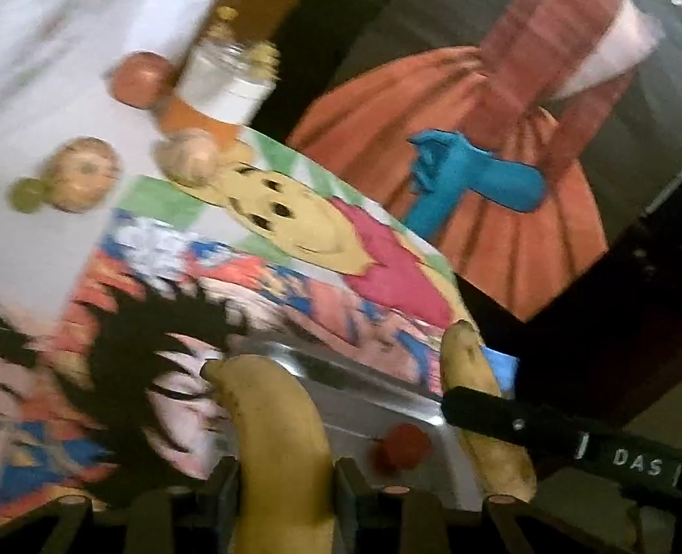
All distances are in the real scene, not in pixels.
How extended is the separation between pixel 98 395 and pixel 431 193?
695 mm

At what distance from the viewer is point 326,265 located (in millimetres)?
430

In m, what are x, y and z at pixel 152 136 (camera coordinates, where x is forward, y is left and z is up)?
(0.437, 0.180, 0.144)

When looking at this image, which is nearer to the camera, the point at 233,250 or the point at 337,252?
the point at 233,250

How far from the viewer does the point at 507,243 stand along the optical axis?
862 mm

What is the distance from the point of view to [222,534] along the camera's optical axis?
0.096 m

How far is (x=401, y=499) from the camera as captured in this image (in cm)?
9.5

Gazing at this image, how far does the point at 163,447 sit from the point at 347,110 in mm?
645

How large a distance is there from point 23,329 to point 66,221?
102 millimetres

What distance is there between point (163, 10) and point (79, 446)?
476 mm

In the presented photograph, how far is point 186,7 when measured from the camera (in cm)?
46.2

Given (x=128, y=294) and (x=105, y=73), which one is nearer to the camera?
(x=128, y=294)

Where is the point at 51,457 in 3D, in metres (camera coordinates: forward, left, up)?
(0.174, 0.127, -0.076)

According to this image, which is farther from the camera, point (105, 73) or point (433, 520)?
point (105, 73)

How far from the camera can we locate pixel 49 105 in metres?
0.358

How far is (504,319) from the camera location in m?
0.964

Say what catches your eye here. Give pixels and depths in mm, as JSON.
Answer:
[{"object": "jar", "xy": [217, 96], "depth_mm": 417}, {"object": "small red fruit", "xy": [402, 444], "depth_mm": 297}, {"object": "yellow banana", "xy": [278, 455], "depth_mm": 130}, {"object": "metal tray", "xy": [348, 385], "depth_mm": 330}, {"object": "apple", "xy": [140, 77], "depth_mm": 430}]

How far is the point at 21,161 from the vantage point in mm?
297
